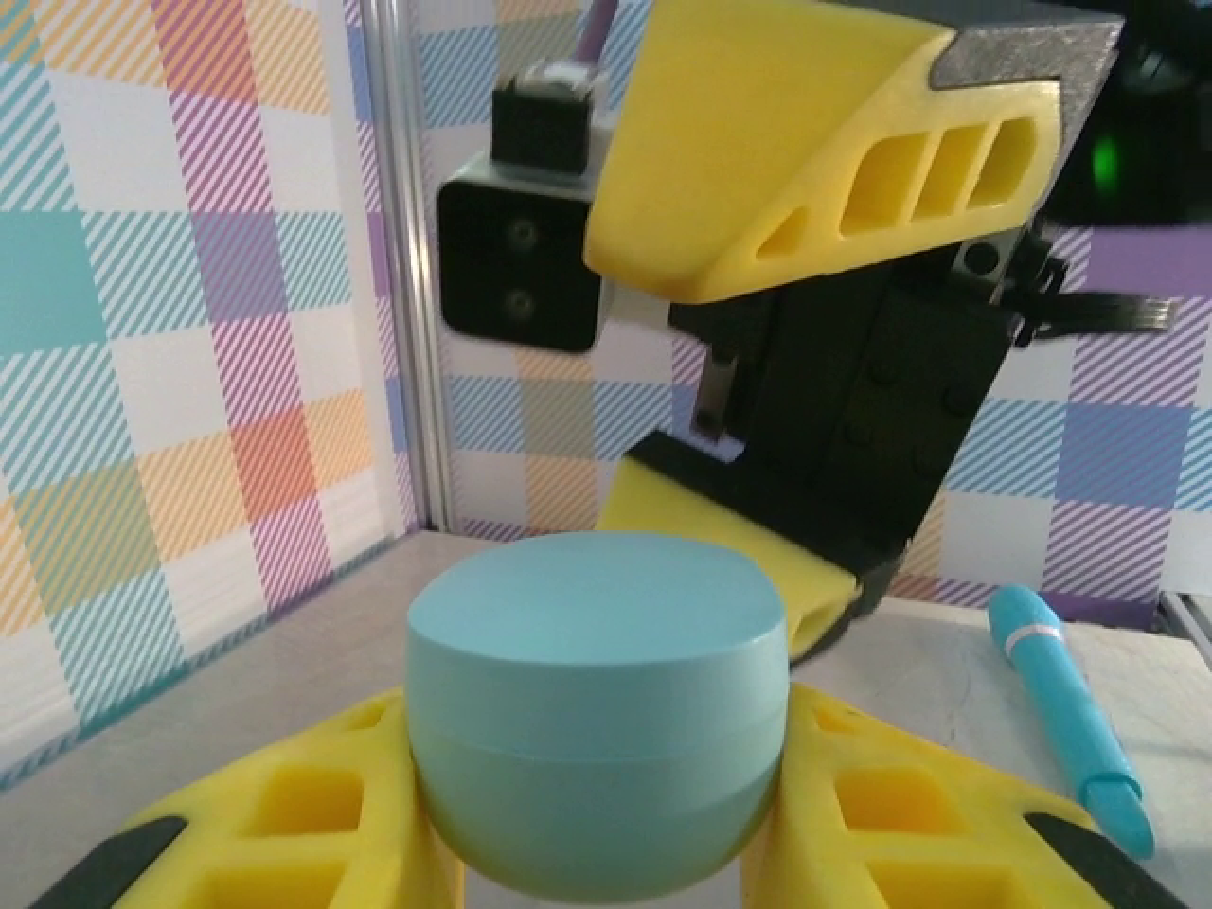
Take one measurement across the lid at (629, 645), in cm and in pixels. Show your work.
Real span ≈ 3.5 cm
Opposite edges: (408, 645), (786, 645)
Apparent span = 786 − 408 = 378 px
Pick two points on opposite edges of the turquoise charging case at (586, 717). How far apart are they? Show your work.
Real span ≈ 3.5 cm
Opposite edges: (408, 717), (784, 717)
Apparent span = 784 − 408 = 376 px
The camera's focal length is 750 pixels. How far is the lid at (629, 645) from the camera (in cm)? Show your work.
Distance = focal length × real span ÷ apparent span = 750 × 3.5 ÷ 378 = 6.9 cm
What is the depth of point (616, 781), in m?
0.06
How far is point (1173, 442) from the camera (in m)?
0.61
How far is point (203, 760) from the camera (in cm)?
47.4
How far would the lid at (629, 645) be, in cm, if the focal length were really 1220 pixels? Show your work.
Distance = focal length × real span ÷ apparent span = 1220 × 3.5 ÷ 378 = 11.3 cm
